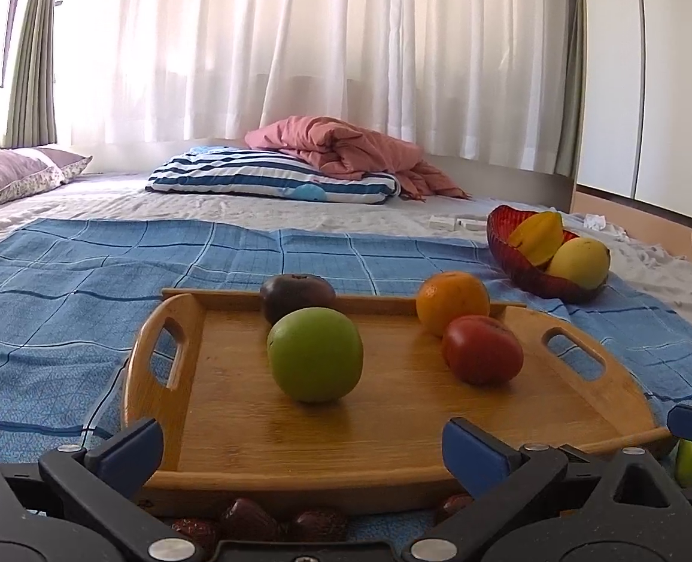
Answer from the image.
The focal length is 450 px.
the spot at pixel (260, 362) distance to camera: 31.9 centimeters.
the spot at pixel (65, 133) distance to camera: 146.4 centimeters.
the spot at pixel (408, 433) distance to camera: 25.8 centimeters.
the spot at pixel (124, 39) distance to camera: 140.1 centimeters.
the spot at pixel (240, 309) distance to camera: 39.9 centimeters.
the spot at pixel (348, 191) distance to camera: 117.9 centimeters.
